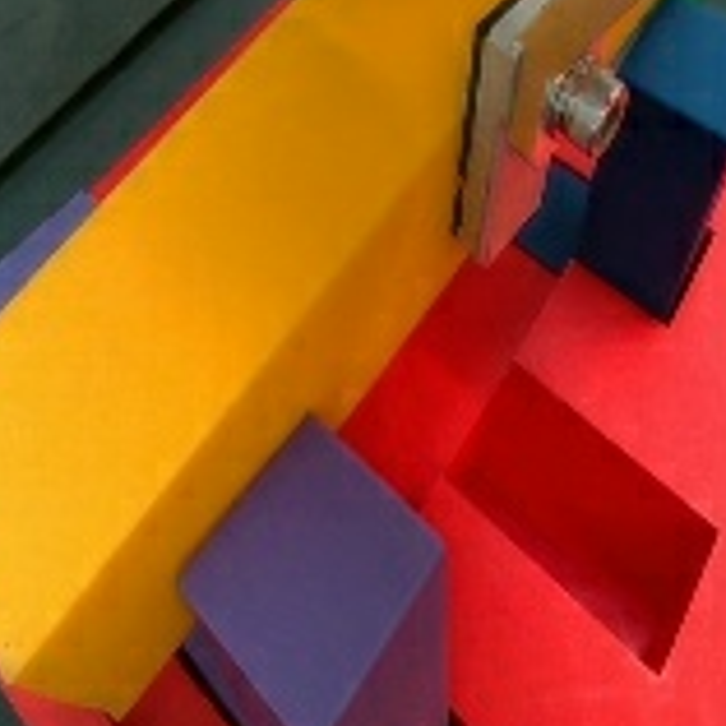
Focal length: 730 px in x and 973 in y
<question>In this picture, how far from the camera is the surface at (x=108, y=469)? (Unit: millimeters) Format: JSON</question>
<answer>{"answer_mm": 95}</answer>
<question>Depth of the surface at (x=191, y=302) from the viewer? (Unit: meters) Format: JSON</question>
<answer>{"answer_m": 0.104}</answer>
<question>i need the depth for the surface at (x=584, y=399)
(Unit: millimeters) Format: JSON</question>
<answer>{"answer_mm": 200}</answer>
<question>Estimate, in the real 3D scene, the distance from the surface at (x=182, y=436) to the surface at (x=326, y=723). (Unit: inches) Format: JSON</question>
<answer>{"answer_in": 1.4}</answer>
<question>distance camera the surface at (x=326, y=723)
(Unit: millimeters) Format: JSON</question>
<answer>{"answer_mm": 100}</answer>
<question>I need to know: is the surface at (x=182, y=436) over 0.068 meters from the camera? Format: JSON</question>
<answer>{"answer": true}</answer>
